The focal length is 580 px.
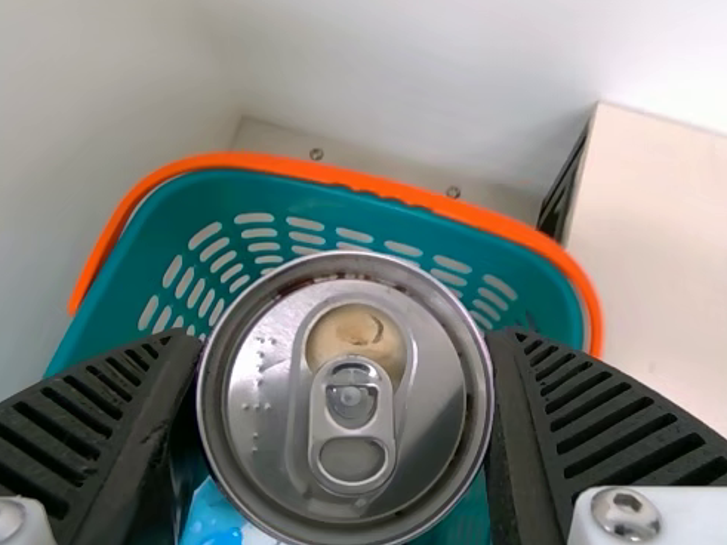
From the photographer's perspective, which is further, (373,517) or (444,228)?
(444,228)

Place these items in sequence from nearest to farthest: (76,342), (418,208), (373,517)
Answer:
(373,517)
(76,342)
(418,208)

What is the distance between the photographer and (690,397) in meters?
0.342

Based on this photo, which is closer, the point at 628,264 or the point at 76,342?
the point at 76,342

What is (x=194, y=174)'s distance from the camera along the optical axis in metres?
0.343

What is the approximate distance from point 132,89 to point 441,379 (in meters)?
0.394

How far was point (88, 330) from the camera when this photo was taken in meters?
0.299

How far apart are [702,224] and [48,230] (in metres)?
0.439

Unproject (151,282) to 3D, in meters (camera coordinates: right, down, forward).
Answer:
(-0.125, 0.006, 0.345)

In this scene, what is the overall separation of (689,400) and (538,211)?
0.249 m

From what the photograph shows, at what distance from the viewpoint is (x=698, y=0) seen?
1.077 feet

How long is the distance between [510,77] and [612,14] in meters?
0.087

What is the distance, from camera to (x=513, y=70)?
0.420 metres

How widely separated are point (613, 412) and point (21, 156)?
1.218 ft

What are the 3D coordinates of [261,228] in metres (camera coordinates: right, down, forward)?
(-0.070, -0.030, 0.404)

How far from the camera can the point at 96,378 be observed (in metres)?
0.102

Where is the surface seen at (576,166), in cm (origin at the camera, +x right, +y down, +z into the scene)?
(15.7, -7.8, 42.1)

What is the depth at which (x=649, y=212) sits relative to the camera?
388 millimetres

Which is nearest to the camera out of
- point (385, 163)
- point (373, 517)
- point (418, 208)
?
point (373, 517)

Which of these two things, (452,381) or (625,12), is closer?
(452,381)

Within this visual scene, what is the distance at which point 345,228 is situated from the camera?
38.5 cm

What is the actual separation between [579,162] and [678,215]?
0.076 metres

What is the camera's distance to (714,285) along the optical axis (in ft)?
1.208
